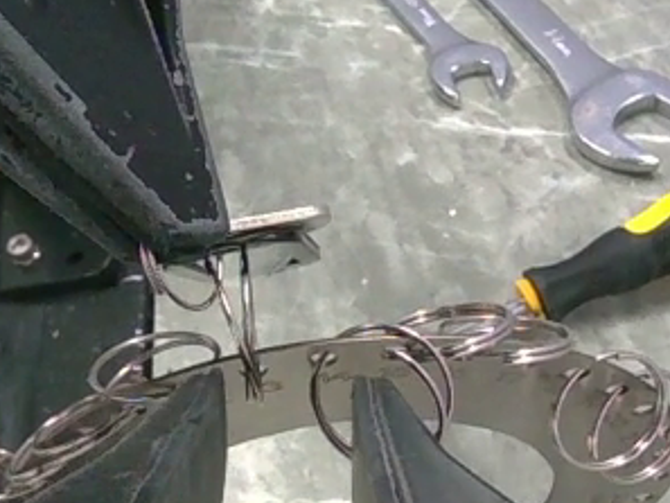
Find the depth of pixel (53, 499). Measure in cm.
Somewhere near 9.6 cm.
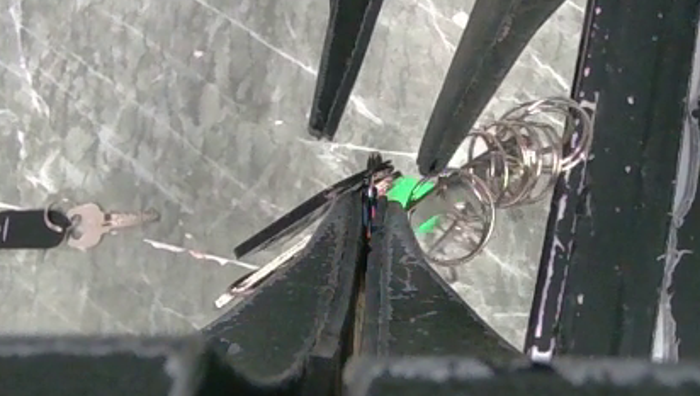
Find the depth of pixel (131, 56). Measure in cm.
Somewhere near 45.2 cm.
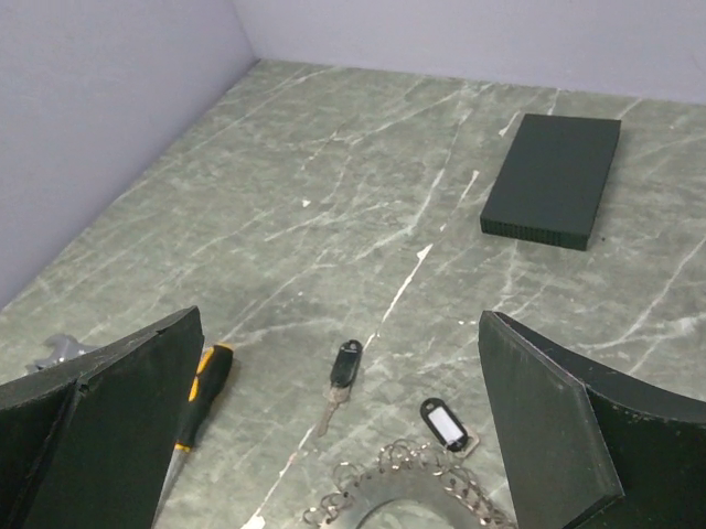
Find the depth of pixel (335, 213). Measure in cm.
Somewhere near 56.9 cm.
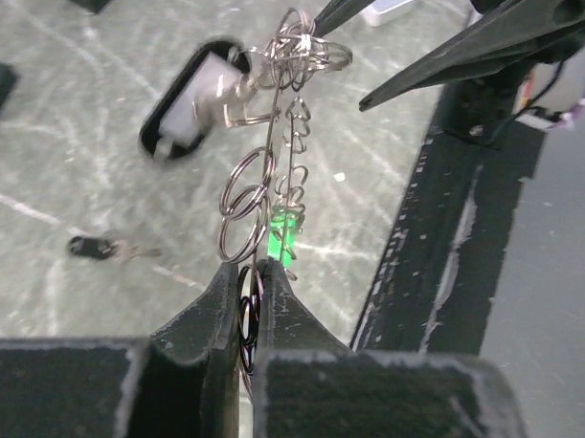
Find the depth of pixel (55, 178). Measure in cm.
Somewhere near 44.7 cm.
